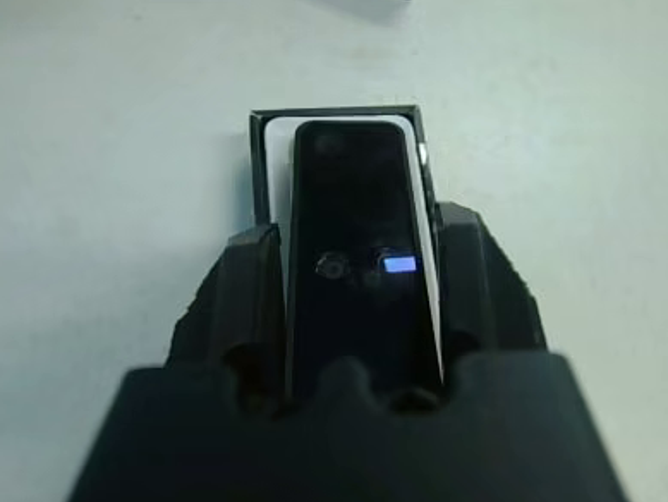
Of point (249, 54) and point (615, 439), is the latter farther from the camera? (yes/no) No.
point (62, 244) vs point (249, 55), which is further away Point (249, 55).
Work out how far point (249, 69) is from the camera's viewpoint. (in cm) 16.8cm.
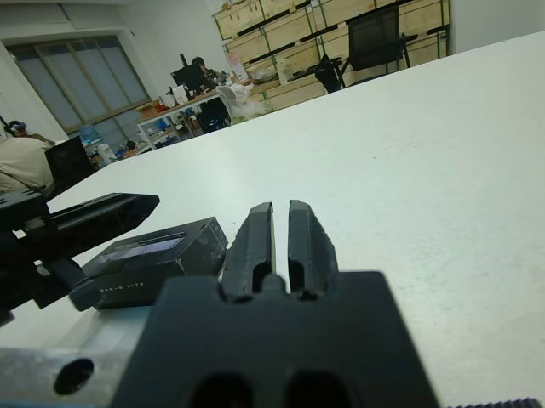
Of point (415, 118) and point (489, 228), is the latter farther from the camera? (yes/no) No.
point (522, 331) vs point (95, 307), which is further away Point (95, 307).
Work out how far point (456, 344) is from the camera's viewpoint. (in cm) 10.1cm.
